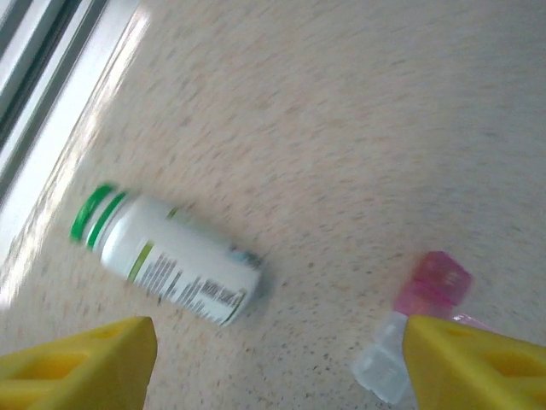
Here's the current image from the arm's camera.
[request] Claim one: the white bottle near [165, 269] sits left of the pink vial. Claim two: the white bottle near [165, 269] sits right of the pink vial. Which claim is true, the second claim or the first claim?
[reply] the first claim
[request] Does the pink vial lie within pixel columns 0 to width / 2?
[reply] no
[request] To centre the white bottle near [165, 269] by extending the frame, which side should I extend, left or right?
[reply] left
